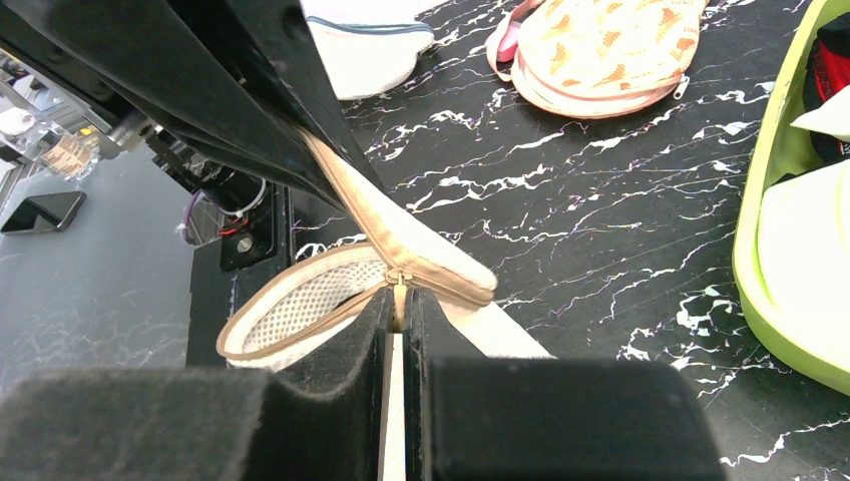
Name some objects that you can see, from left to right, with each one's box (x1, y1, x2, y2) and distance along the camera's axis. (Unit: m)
1. black smartphone: [0, 191, 86, 235], 0.674 m
2. clear plastic bottle: [0, 82, 99, 178], 0.665 m
3. white cloth item: [307, 17, 434, 100], 0.547 m
4. orange patterned pouch: [485, 0, 708, 118], 0.475 m
5. green plastic basin: [733, 0, 850, 395], 0.323 m
6. white cloth item: [758, 161, 850, 370], 0.293 m

